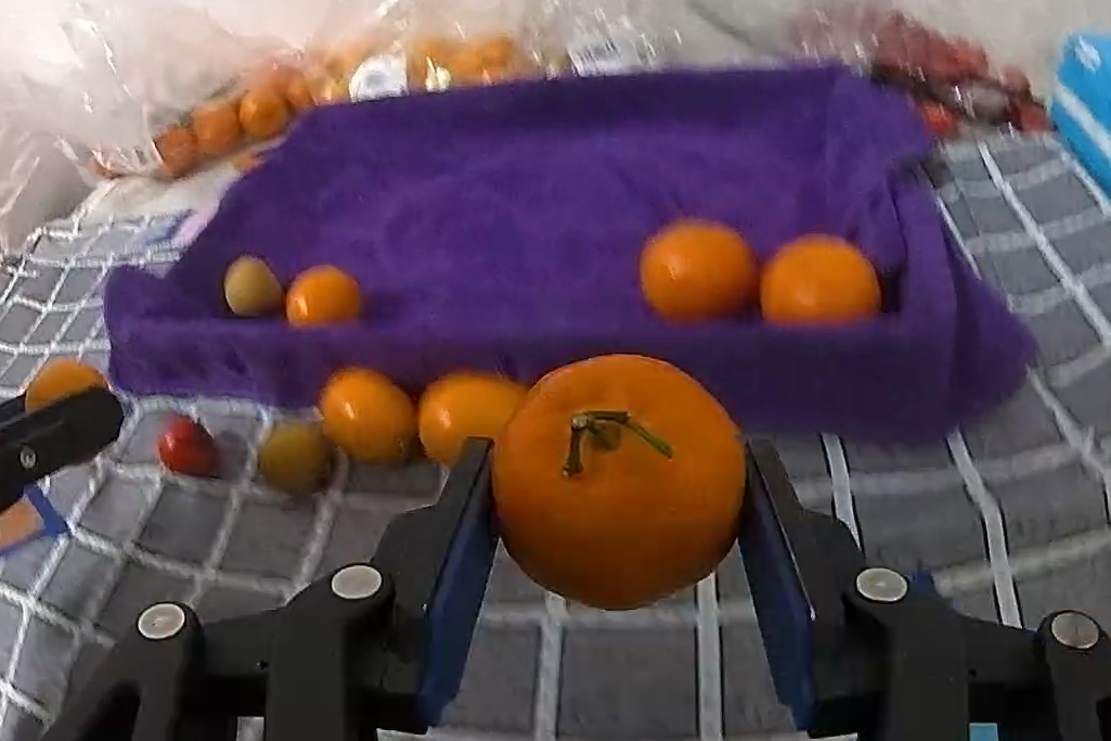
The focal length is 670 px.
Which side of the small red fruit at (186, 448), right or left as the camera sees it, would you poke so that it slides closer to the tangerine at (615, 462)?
left
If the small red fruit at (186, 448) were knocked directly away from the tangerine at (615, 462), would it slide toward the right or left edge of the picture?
left
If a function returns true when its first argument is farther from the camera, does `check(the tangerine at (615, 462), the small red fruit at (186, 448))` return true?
no
